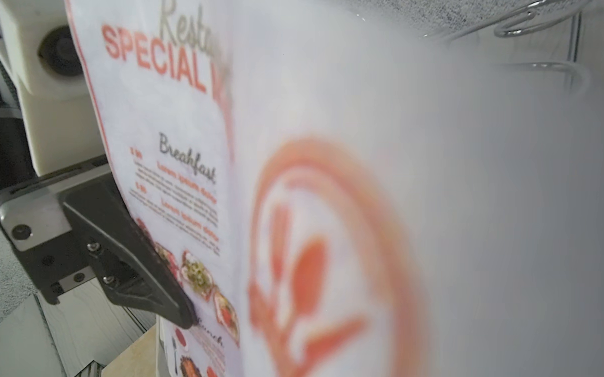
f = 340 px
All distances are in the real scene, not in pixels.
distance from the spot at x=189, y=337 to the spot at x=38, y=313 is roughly 733 millimetres
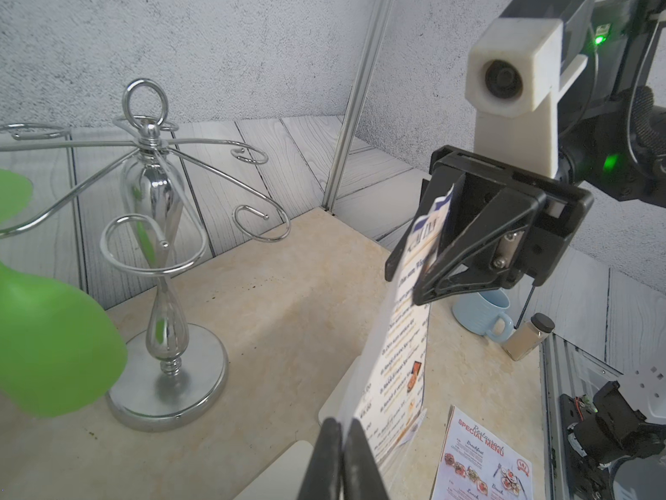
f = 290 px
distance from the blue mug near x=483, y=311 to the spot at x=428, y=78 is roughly 531 millimetres
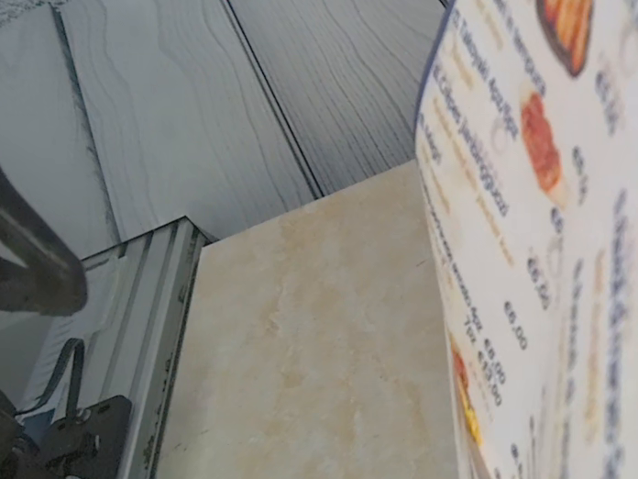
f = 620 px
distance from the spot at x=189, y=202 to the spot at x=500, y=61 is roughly 584 millimetres
